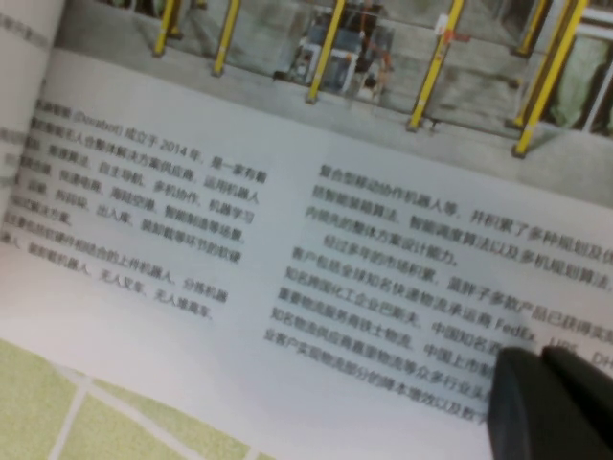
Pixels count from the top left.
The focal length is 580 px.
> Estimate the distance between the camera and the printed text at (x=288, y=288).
14.0 cm
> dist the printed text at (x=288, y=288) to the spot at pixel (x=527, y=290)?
5.4 cm
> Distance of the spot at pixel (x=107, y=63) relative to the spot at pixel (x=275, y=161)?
5.3 cm
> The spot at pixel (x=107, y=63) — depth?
15.3 cm
